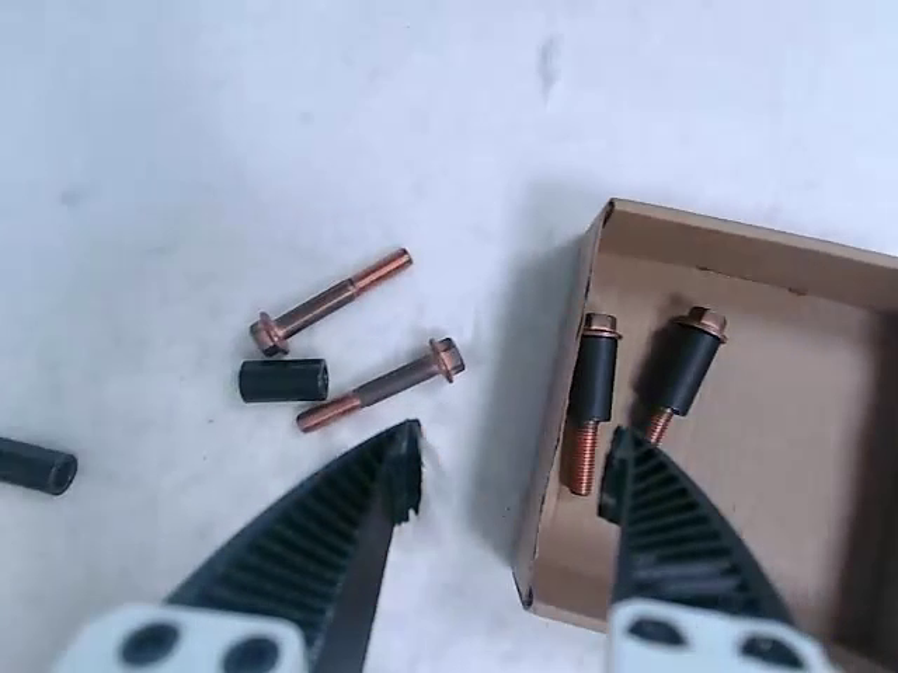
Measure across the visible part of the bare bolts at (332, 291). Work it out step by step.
Real size ≈ 5.8 cm
Edge pixels: (256, 345), (376, 261)
Apparent size = √((376 − 256)² + (345 − 261)²) = 146 px
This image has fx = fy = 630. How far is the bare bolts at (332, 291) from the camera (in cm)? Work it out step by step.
Distance from the camera = focal length × real size / apparent size = 630 × 5.8 / 146 = 25.0 cm
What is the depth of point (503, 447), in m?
0.264
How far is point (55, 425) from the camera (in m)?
0.267
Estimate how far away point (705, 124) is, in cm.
26.9
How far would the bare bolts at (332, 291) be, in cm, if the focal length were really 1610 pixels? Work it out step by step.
Distance from the camera = focal length × real size / apparent size = 1610 × 5.8 / 146 = 64.0 cm
